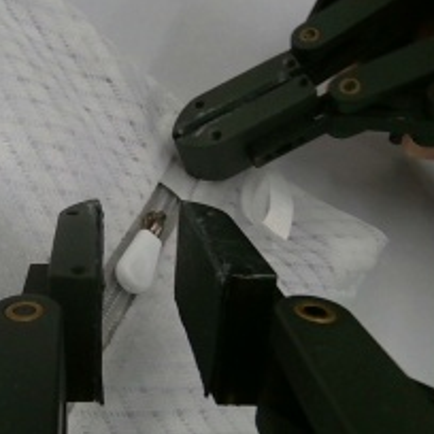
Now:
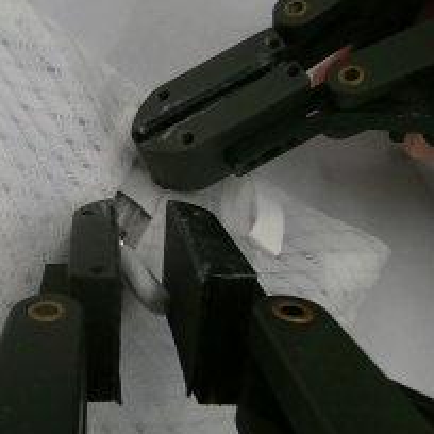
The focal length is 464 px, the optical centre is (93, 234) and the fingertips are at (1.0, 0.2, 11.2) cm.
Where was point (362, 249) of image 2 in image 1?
[364, 236]
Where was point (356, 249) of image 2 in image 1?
[358, 236]
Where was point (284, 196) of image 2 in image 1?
[297, 191]
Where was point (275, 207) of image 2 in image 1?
[286, 200]
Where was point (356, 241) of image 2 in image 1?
[358, 229]
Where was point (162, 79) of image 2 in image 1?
[197, 92]
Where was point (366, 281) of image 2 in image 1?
[367, 263]
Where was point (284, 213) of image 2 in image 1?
[294, 205]
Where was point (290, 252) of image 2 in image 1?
[303, 235]
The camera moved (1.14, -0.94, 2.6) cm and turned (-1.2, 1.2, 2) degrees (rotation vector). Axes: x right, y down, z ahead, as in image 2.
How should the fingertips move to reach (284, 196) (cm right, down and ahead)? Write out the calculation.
Match in image 1: (297, 191)
Lens distortion: small
Without the rotation = (297, 191) rotated by (1.2, -1.2, -2) degrees = (284, 175)
Disparity in y = 175 - 196 = -21 px
Pixels from centre = 175 - 234 = -59 px
Depth = (focal length * move down - pixels from centre * move ahead) / disparity = (464 * (-0.94) - (-59) * 2.6) / (-21) = (-436.16 - (-153.4)) / (-21) = -282.76 / (-21) = 13.5 cm
Right of the camera = (x - centre x) * depth / focal length = (284 - 93) * 13.5 / 464 = 5.6 cm
Down from the camera = (y - centre y) * depth / focal length = (196 - 234) * 13.5 / 464 = -1.1 cm
From the fingertips = (right, down, depth) - fingertips = (5.6, -1.1, 13.5) - (1.0, 0.2, 11.2) = (4.6, -1.3, 2.3) cm
Between the fingers? no
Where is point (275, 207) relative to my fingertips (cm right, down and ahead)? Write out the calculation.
Match in image 1: (286, 200)
Lens distortion: small
Without the rotation = (286, 200) rotated by (1.2, -1.2, -2) degrees = (274, 184)
Disparity in y = 184 - 207 = -23 px
Pixels from centre = 184 - 234 = -50 px
Depth = (focal length * move down - pixels from centre * move ahead) / disparity = (464 * (-0.94) - (-50) * 2.6) / (-23) = (-436.16 - (-130)) / (-23) = -306.16 / (-23) = 13.3 cm
Right of the camera = (x - centre x) * depth / focal length = (275 - 93) * 13.3 / 464 = 5.2 cm
Down from the camera = (y - centre y) * depth / focal length = (207 - 234) * 13.3 / 464 = -0.8 cm
From the fingertips = (right, down, depth) - fingertips = (5.2, -0.8, 13.3) - (1.0, 0.2, 11.2) = (4.2, -1.0, 2.1) cm
Between the fingers? no
